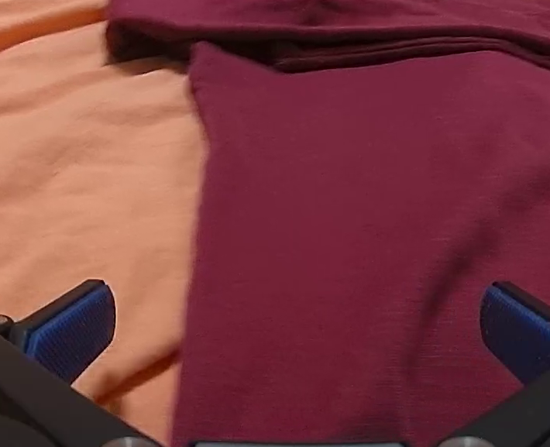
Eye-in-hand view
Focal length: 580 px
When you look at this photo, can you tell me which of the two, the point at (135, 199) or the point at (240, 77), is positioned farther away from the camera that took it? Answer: point at (240, 77)
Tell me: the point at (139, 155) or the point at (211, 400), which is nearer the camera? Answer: point at (211, 400)
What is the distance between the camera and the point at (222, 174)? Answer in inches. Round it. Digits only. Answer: 10
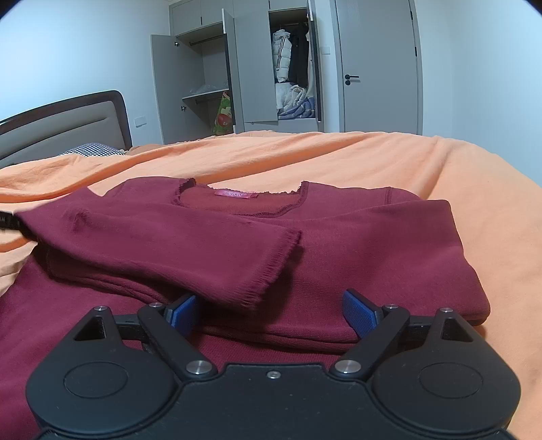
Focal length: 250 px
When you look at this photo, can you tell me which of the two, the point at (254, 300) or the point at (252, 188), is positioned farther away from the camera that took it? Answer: point at (252, 188)
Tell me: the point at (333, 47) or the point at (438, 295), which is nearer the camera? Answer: point at (438, 295)
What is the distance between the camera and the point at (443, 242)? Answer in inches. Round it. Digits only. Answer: 7
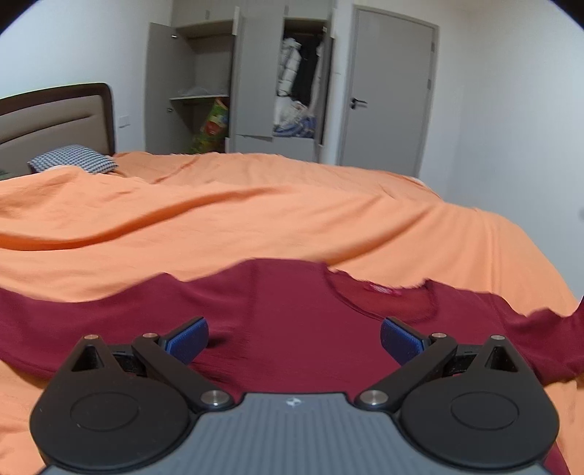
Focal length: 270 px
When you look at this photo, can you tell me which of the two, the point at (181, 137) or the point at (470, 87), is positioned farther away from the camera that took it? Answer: point at (181, 137)
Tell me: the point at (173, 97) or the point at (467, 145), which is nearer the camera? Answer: point at (467, 145)
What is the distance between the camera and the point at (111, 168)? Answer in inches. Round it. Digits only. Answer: 47
